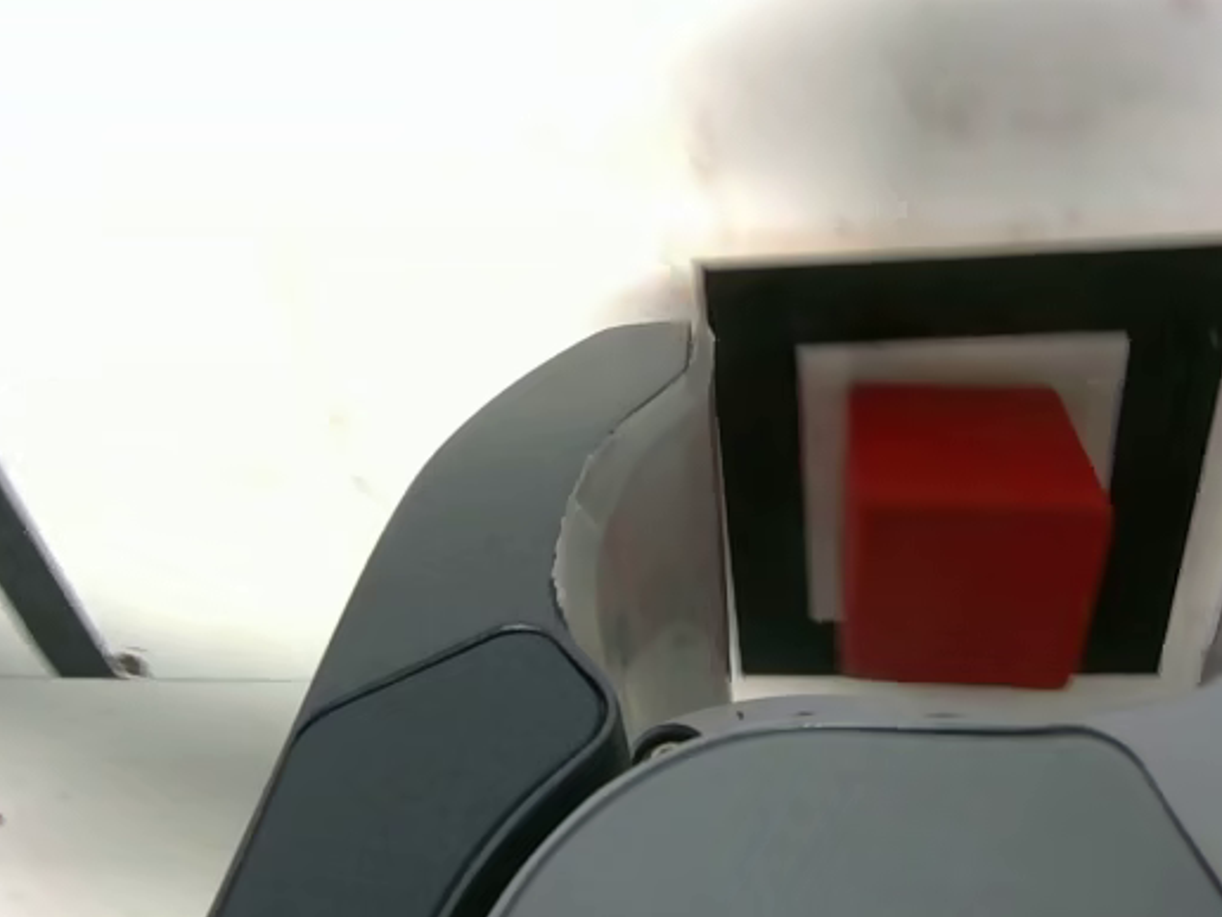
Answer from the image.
If the hand sits mid-frame, which side of it, left or right, has more room to spare because of the thin black strip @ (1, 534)?
Answer:
right
If this photo were rotated 180 degrees, would the thin black strip end up left of centre?
Answer:
no
Pulled directly away from the camera, would the red cube @ (979, 512) lead the way ahead of the thin black strip?
Answer:
no
Suppose a cable pulls the red cube @ (979, 512) and the thin black strip toward the lens at the same speed. Does the thin black strip arrive first?
Answer:
no
